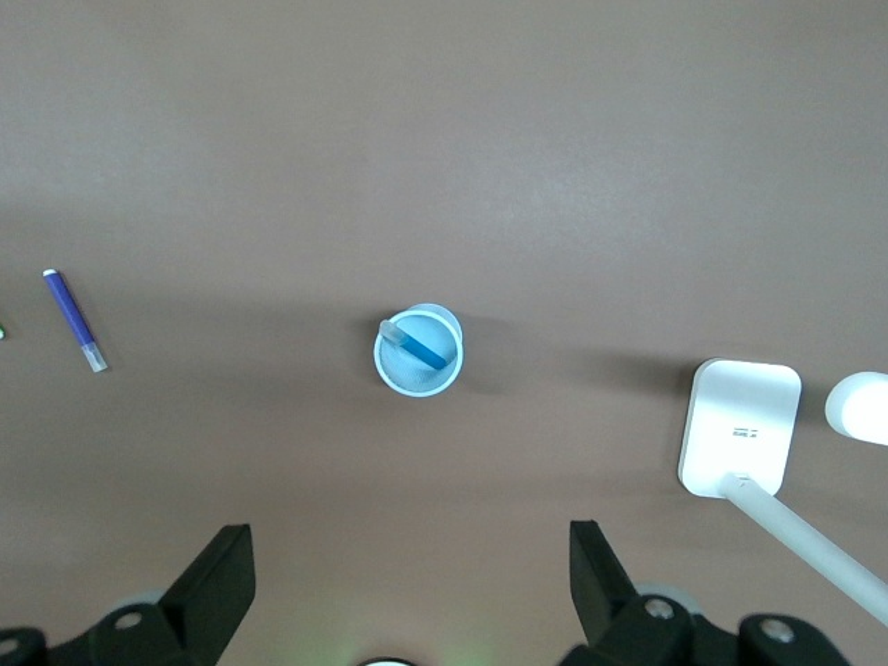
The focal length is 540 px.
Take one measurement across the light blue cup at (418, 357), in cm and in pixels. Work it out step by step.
True span ≈ 9.6 cm
Endpoints: (418, 304), (418, 397)
Span in the image = 397 - 304 = 93 px
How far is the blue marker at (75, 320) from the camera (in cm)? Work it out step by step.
True span ≈ 13.1 cm
Endpoints: (49, 270), (101, 369)
Span in the image = √((101 - 49)² + (369 - 270)²) = 112 px
Depth = focal length · true span / span in the image = 540 · 13.1 / 112 = 63.2 cm
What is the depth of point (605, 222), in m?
0.607
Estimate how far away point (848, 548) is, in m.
0.661
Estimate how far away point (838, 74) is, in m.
0.569
